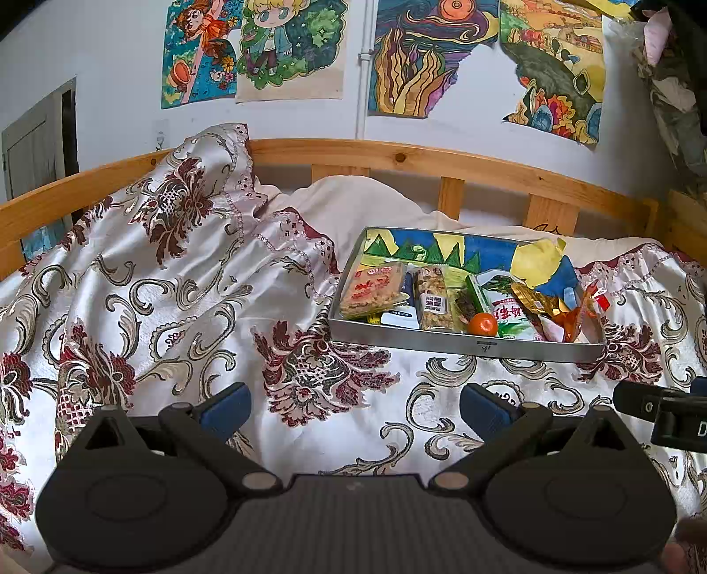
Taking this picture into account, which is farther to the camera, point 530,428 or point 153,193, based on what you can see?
point 153,193

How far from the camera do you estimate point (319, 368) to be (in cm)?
33.8

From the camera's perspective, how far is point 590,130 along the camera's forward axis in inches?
20.06

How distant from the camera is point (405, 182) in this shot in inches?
24.15

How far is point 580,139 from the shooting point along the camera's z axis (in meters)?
0.527

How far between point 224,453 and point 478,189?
660 mm

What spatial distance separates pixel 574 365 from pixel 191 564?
0.427 metres

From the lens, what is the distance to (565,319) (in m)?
0.356

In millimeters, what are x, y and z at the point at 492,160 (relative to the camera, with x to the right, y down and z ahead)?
(263, -281, 549)

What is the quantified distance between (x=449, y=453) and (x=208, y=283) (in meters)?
0.359

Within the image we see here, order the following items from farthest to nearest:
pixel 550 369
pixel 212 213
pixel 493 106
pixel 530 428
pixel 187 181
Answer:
1. pixel 493 106
2. pixel 212 213
3. pixel 187 181
4. pixel 550 369
5. pixel 530 428

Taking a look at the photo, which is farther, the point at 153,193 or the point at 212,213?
the point at 212,213

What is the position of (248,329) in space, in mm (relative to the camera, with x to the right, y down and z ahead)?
(-114, 24, 333)

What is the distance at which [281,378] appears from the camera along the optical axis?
0.319 m

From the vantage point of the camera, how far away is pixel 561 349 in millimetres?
336

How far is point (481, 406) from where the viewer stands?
0.115 meters

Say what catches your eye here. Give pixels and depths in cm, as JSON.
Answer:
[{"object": "green-and-white bag", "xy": [513, 316], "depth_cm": 38.7}, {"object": "nut bar", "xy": [435, 300], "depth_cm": 39.9}, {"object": "flat cracker pack", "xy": [371, 289], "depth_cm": 39.7}, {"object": "floral satin bedspread", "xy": [155, 300], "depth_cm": 34.3}, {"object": "grey metal tray", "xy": [464, 343], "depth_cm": 35.8}, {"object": "cream pillow", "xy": [367, 203], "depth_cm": 57.9}]

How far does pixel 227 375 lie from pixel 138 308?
0.157 metres
